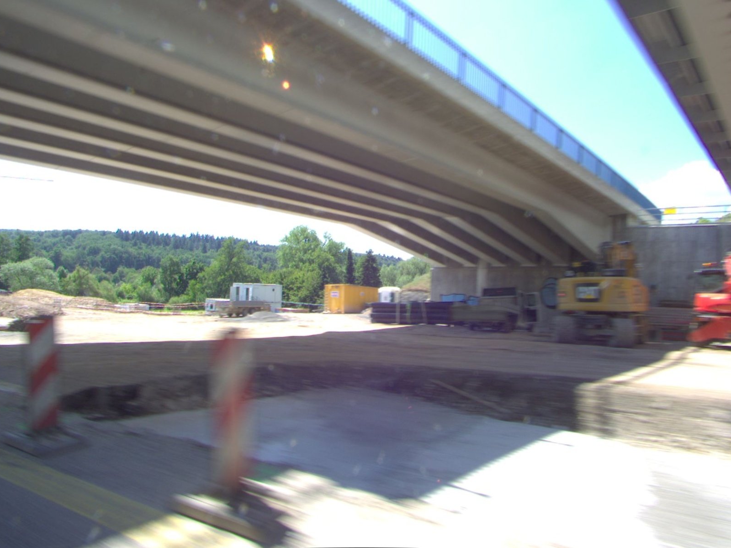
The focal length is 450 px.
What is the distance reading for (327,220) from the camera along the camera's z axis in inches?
925

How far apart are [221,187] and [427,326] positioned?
1347cm

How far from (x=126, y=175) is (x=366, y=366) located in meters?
12.2

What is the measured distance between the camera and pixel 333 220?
23.6 m

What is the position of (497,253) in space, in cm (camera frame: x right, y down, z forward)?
(851, -128, 2910)

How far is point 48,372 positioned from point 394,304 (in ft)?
76.6

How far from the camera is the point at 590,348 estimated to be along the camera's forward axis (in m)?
15.4

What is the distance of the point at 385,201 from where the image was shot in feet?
61.8

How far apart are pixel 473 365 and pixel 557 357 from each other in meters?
3.96

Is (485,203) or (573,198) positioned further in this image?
(573,198)

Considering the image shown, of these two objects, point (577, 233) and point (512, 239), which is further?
point (512, 239)

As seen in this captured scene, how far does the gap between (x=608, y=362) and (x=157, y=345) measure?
13.4 metres

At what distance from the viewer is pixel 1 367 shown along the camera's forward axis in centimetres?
822

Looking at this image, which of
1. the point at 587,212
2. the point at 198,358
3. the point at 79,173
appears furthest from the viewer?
the point at 587,212

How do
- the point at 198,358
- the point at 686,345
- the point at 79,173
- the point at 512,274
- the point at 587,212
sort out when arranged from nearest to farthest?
the point at 198,358 < the point at 79,173 < the point at 686,345 < the point at 587,212 < the point at 512,274

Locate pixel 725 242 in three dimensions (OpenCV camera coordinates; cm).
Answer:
(1871, -155, 2357)

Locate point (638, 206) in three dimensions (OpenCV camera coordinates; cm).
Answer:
(1555, -372, 2584)

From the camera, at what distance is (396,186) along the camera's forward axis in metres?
16.3

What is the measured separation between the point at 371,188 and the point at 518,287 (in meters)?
14.8

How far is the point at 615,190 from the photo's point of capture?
22767 mm

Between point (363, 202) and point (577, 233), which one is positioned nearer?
point (363, 202)

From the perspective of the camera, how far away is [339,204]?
21479 millimetres

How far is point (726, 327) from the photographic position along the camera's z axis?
15.8m
